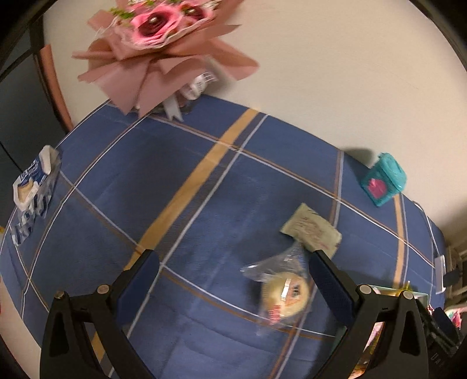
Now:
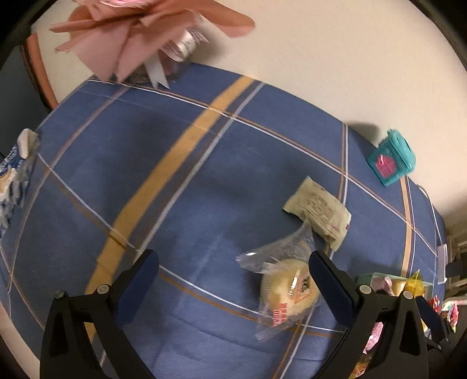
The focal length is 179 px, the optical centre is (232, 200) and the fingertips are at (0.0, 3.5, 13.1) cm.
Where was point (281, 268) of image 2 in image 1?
[276, 277]
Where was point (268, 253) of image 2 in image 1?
[266, 266]
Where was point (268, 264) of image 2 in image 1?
[266, 274]
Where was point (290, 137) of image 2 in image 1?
[288, 168]
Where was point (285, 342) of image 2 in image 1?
[281, 343]
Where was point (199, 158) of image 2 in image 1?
[210, 189]
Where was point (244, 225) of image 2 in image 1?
[247, 244]
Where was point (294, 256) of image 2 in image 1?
[287, 268]
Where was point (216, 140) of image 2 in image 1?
[225, 172]
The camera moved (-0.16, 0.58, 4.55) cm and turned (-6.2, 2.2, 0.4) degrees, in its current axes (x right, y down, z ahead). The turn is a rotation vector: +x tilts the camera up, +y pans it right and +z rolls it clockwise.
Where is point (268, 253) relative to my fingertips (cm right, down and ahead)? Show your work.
In image 1: (266, 266)
Lens distortion: too large to triangulate
Depth ≈ 14.5 cm
Right of the camera ≈ 3.0 cm
Down from the camera ≈ 4.5 cm
Offset = (right, down, depth) − fingertips = (3.0, 4.5, 14.5) − (0.0, 3.5, 13.1) = (3.0, 1.0, 1.4) cm
Would closing now pinch that exact spot? maybe
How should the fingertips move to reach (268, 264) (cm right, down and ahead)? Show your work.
In image 1: (266, 274)
Lens distortion: too large to triangulate
Depth ≈ 14.1 cm
Right of the camera ≈ 3.0 cm
Down from the camera ≈ 5.4 cm
Offset = (right, down, depth) − fingertips = (3.0, 5.4, 14.1) − (0.0, 3.5, 13.1) = (3.0, 1.9, 1.0) cm
Would closing now pinch that exact spot? no
